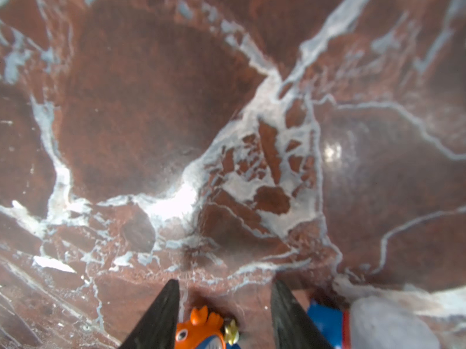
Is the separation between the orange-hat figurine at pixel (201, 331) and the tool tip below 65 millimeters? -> Yes
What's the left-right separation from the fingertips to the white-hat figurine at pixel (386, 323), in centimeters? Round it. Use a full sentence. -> Taken left-right from the claw, the white-hat figurine at pixel (386, 323) is located 6 centimeters right.
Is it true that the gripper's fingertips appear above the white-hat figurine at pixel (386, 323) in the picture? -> Yes.
